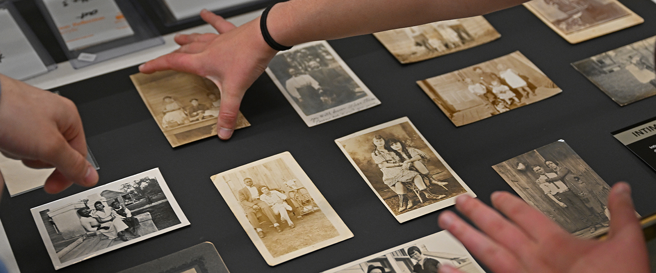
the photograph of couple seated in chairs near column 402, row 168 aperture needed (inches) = 3.0
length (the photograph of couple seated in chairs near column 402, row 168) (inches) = 4.9
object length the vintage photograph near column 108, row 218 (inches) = 5.2
